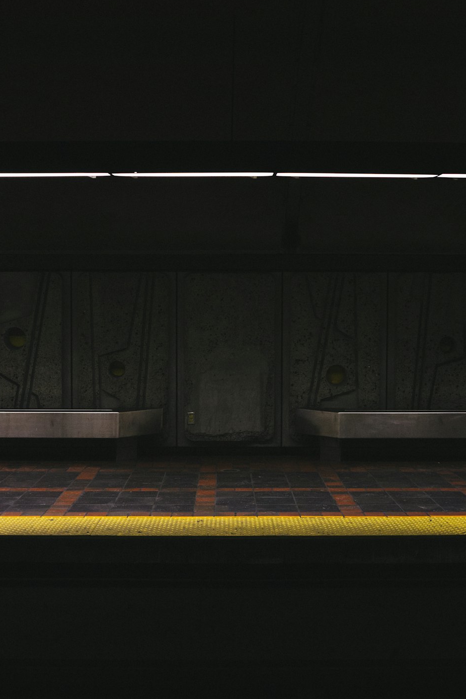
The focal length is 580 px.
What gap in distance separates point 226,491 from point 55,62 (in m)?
3.88

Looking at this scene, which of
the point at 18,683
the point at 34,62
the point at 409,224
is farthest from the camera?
the point at 409,224

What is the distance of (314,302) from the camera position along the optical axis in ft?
22.4

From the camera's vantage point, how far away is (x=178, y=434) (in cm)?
679

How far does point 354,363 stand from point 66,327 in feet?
11.3

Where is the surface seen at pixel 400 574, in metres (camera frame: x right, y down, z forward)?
(1.04, 1.40, 3.59)

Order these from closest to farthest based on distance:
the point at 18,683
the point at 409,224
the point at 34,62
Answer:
the point at 18,683 → the point at 34,62 → the point at 409,224

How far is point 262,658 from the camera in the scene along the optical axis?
11.9ft

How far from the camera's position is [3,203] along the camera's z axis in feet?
21.4

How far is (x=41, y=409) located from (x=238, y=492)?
117 inches

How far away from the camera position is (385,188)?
21.2 ft

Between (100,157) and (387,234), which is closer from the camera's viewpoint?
(100,157)

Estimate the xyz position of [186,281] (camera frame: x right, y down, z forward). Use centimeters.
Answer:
(-55, -80, 679)

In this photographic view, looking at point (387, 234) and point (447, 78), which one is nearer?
point (447, 78)

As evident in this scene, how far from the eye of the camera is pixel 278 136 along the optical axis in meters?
5.16

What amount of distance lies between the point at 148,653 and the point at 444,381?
15.3ft

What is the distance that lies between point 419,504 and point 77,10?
15.2 feet

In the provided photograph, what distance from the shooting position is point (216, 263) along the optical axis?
22.1 feet

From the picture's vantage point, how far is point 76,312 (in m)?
6.80

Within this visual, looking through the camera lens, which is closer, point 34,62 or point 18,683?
point 18,683

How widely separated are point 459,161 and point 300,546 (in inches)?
100

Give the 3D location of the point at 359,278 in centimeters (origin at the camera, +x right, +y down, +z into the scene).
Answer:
(149, -84, 681)

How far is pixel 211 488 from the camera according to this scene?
5089mm
